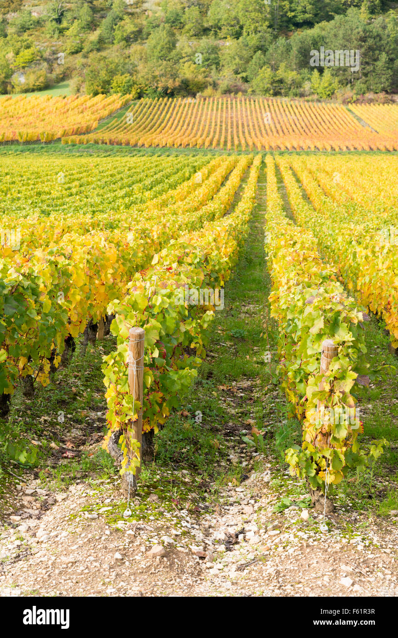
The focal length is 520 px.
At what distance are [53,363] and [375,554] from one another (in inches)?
156

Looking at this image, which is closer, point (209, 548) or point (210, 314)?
point (209, 548)

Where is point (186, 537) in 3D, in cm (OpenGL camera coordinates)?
(-10, -167, -396)

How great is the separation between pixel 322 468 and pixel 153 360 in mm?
1699

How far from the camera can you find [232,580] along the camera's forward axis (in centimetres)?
350

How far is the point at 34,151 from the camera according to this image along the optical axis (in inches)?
1847

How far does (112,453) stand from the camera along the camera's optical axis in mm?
4531

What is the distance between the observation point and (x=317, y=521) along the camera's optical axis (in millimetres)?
4039

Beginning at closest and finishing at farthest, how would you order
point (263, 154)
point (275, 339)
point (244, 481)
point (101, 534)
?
1. point (101, 534)
2. point (244, 481)
3. point (275, 339)
4. point (263, 154)

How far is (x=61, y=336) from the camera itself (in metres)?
5.96

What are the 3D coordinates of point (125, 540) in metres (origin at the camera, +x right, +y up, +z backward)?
(-0.53, -1.60, -3.75)

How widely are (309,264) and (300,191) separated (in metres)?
18.3

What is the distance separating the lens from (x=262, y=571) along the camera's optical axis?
3.57m

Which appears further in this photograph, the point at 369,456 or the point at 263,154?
the point at 263,154

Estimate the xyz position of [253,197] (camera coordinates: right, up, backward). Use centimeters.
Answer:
(239, 533, -2269)

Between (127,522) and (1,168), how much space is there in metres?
30.9

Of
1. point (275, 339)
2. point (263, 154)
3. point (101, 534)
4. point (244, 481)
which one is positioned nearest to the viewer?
point (101, 534)

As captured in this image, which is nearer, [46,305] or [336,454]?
[336,454]

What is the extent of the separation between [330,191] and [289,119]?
1967 inches

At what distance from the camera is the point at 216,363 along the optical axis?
303 inches

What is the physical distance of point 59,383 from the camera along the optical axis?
651cm

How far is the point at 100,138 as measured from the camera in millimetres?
52781

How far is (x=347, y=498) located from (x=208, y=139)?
5495 centimetres
